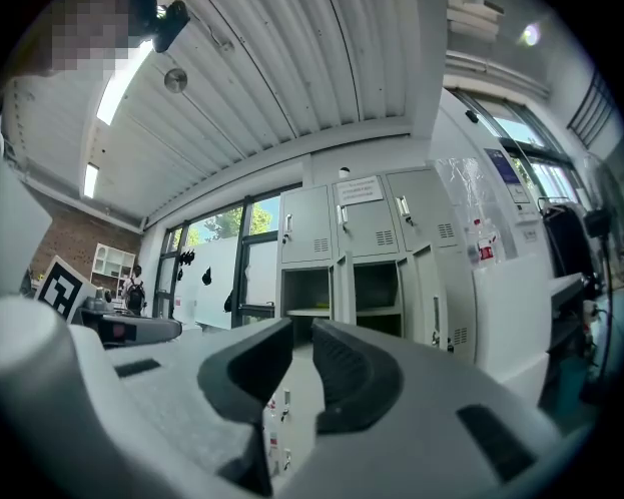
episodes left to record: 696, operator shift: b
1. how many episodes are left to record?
696 episodes
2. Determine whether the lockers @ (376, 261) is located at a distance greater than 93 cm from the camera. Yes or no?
no
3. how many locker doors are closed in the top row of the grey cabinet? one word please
three
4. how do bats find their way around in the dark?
many bats use echolocation, making sounds and listening for the echoes.
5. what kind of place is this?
it's an indoor room with metal lockers, big windows and a white ridged ceiling.
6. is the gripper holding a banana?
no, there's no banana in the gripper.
